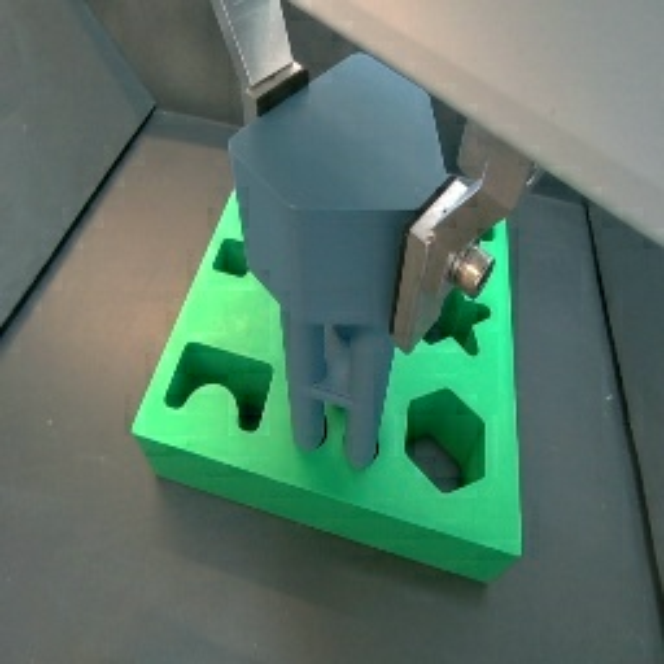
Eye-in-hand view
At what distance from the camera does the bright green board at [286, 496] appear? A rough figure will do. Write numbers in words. ten inches
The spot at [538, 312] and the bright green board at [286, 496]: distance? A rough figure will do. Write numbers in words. ten inches
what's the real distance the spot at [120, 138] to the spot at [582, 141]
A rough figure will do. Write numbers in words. nineteen inches
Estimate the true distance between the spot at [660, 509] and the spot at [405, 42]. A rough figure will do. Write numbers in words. twelve inches
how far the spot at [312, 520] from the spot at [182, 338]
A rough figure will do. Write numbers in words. five inches
